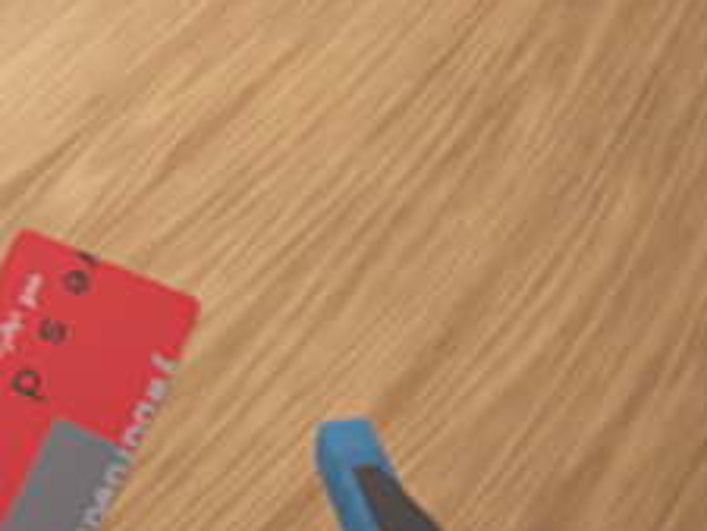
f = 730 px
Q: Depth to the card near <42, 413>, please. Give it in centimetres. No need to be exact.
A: Roughly 16 centimetres.
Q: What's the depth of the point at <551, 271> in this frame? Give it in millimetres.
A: Depth: 197 millimetres.
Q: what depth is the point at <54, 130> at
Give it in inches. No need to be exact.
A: It's roughly 7 inches from the lens.
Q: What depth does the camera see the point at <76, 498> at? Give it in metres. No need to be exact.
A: About 0.16 metres.
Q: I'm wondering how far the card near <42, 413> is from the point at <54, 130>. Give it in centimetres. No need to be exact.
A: 8 centimetres
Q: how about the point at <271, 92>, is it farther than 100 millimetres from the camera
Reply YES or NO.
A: YES
